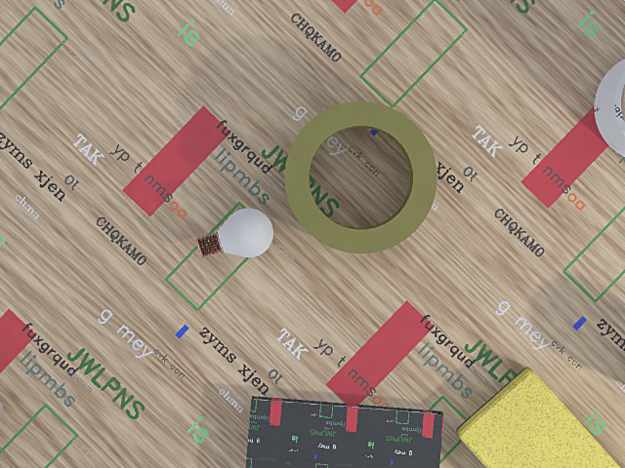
The bulb at (239, 235) appears at a camera distance of 1.40 m.
From where the picture was taken, pixel (353, 416) is about 1.42 m away.
The direct distance between pixel (605, 295) and the bulb at (239, 235) works out to 0.28 m.
From pixel (535, 401) to pixel (305, 418) it is 0.17 m.
The depth of pixel (440, 210) is 1.44 m.
The Euclidean distance from pixel (506, 451) to pixel (353, 416) measures 0.12 m.
